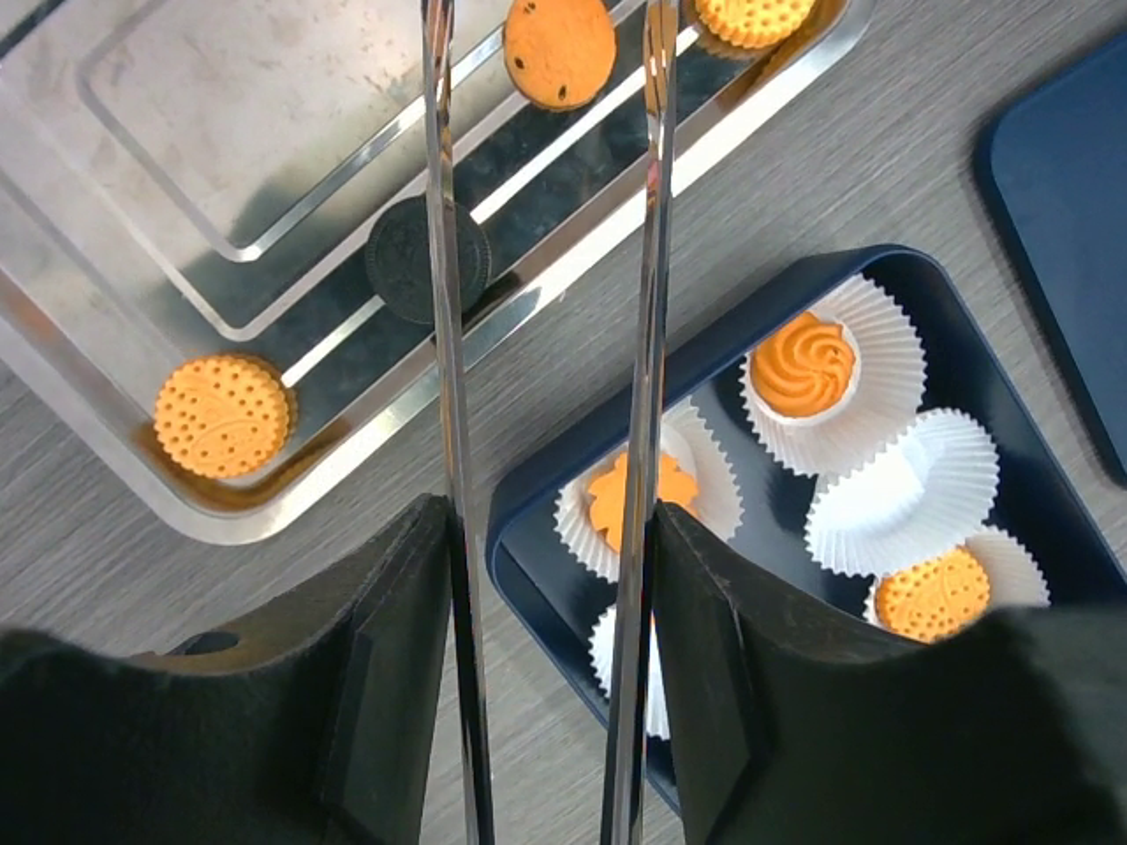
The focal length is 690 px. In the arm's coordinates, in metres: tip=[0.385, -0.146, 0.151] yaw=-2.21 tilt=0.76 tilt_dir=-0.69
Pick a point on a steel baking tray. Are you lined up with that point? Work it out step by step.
Steel baking tray: at (205, 154)
Spot straight below the gripper: (535, 431)
Error right in the picture ≈ -0.123 m
Error up in the picture ≈ 0.105 m
Picture right, in the arm's axes = (cos(yaw), sin(yaw)) = (cos(-2.21), sin(-2.21)) = (-0.597, -0.803)
Picture up, in the arm's axes = (-sin(yaw), cos(yaw)) = (0.803, -0.597)
Move = error right × picture right + error up × picture up = -0.123 × (-0.597, -0.803) + 0.105 × (0.803, -0.597) = (0.158, 0.036) m
Target = tip + move = (0.385, -0.146) + (0.158, 0.036) = (0.543, -0.110) m
Length of the move = √(0.158² + 0.036²) = 0.162 m
Lined up (within 0.02 m)? 0.162 ≥ 0.02, so no
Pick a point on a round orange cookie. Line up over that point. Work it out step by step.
Round orange cookie: at (937, 597)
Spot straight below the gripper: (535, 431)
Error right in the picture ≈ 0.171 m
Error up in the picture ≈ -0.071 m
Picture right, in the arm's axes = (cos(yaw), sin(yaw)) = (cos(-2.21), sin(-2.21)) = (-0.597, -0.803)
Picture up, in the arm's axes = (-sin(yaw), cos(yaw)) = (0.803, -0.597)
Move = error right × picture right + error up × picture up = 0.171 × (-0.597, -0.803) + (-0.071) × (0.803, -0.597) = (-0.159, -0.095) m
Target = tip + move = (0.385, -0.146) + (-0.159, -0.095) = (0.226, -0.241) m
Length of the move = √((-0.159)² + (-0.095)²) = 0.185 m
Lined up before the move (within 0.02 m)? 0.185 ≥ 0.02, so no
